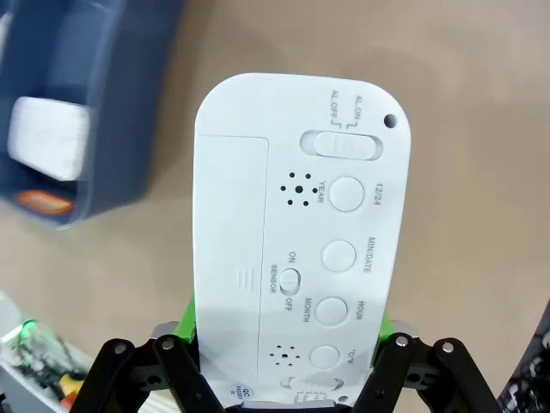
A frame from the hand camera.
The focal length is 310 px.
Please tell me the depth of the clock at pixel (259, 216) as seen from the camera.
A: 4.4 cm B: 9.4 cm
B: 9.4 cm
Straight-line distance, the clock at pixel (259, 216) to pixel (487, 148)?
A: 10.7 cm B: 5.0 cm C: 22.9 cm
C: 22.9 cm
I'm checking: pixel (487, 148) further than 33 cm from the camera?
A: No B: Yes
A: No
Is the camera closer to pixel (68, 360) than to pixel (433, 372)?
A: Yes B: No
B: No
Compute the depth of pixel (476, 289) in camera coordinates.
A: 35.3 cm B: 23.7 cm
B: 23.7 cm
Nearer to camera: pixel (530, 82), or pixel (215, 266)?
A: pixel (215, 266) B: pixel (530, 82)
A: pixel (215, 266)
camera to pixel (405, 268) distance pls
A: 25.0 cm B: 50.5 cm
A: 25.0 cm
